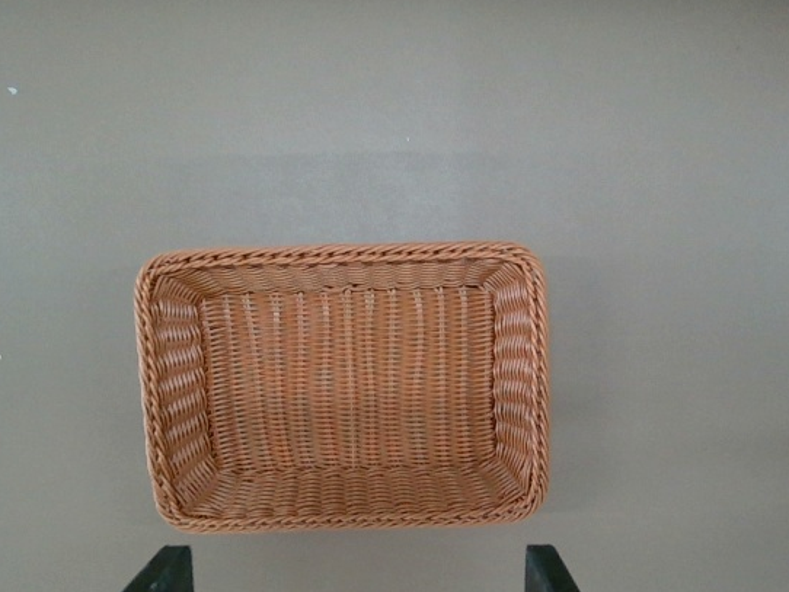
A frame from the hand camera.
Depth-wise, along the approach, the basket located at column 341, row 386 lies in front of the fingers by 36.9cm.
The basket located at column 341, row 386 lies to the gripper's left.
